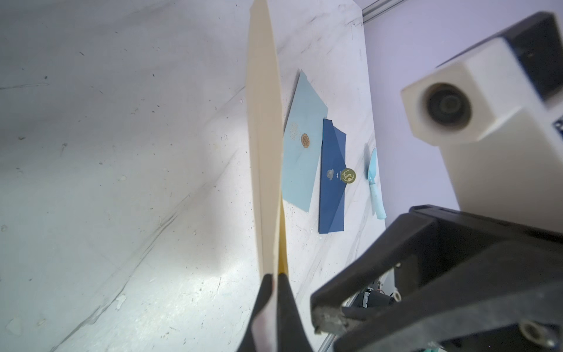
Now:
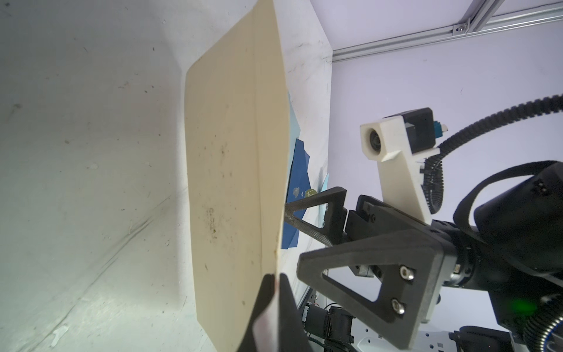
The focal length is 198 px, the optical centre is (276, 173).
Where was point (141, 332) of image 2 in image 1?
[184, 304]
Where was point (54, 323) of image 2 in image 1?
[116, 293]
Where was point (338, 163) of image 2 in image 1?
[388, 134]
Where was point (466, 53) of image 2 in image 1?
out of view
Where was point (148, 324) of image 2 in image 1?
[189, 298]
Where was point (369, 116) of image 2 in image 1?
[420, 71]
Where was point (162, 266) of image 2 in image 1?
[193, 252]
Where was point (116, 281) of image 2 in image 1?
[156, 264]
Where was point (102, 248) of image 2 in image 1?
[141, 239]
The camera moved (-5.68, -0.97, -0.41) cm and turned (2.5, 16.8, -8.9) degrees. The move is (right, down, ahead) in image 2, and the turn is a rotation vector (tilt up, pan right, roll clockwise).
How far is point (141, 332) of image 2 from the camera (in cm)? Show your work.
Match in image 1: (184, 304)
Lens distortion: small, but non-square pixels can throw off triangulation
Estimated depth ~ 16.7 cm
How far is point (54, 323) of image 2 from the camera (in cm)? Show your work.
Match in image 1: (116, 293)
Lens distortion: small, but non-square pixels can throw off triangulation
Estimated depth ~ 12.0 cm
